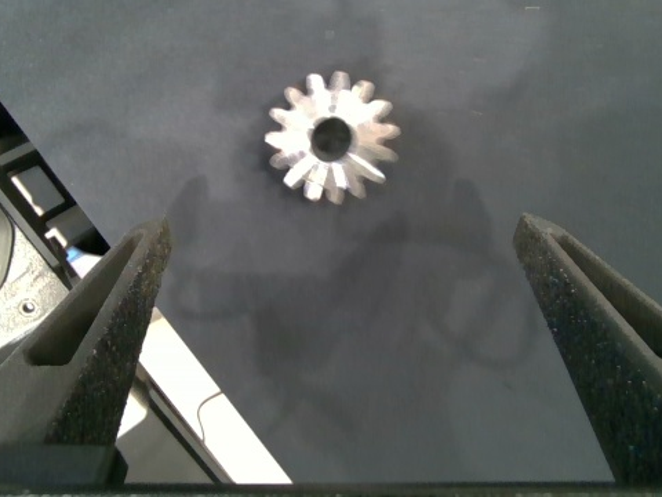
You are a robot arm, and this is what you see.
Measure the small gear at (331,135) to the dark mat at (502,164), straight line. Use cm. 7.0 centimetres
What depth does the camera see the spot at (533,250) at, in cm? 11.9 centimetres
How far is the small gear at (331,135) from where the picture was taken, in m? 0.149 metres
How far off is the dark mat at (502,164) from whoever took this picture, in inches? 6.9 inches
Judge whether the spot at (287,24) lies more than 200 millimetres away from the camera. No
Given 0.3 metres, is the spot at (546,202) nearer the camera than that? Yes
